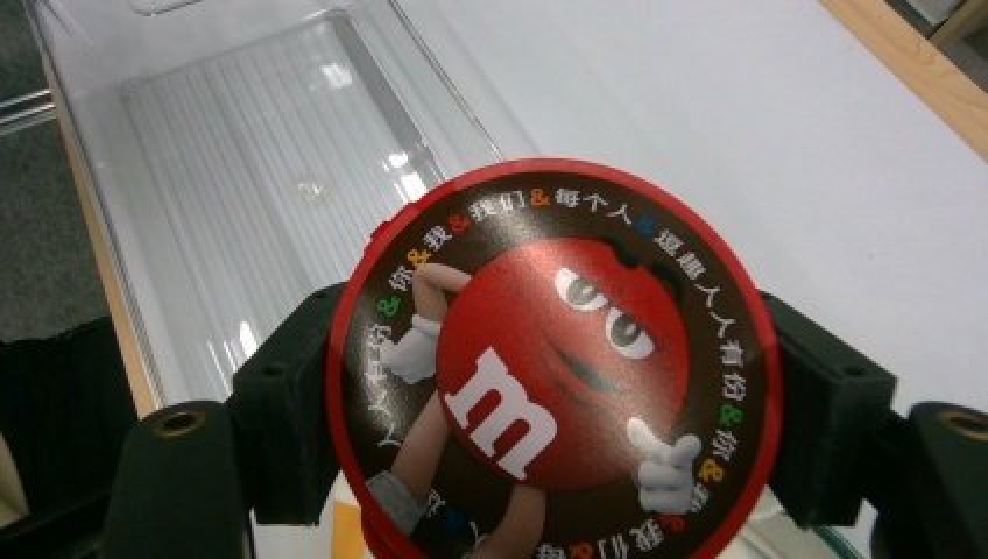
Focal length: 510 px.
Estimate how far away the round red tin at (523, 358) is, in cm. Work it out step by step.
Real size ≈ 6.6 cm
Edge pixels: (329, 358), (777, 358)
Apparent size = 777 − 329 = 448 px
Distance from the camera = focal length × real size / apparent size = 510 × 6.6 / 448 = 7.5 cm
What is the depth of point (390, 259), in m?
0.08
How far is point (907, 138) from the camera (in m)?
0.33
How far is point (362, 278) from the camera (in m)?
0.08
